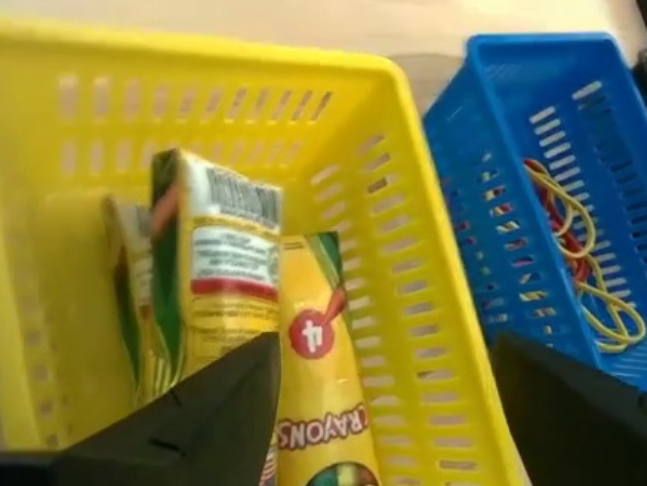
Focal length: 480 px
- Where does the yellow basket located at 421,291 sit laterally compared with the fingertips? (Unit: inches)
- 0.5 in to the right
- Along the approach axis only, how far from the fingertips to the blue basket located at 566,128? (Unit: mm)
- 165 mm
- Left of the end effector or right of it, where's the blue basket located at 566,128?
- right
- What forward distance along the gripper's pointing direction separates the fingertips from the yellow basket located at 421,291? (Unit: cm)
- 4.2 cm
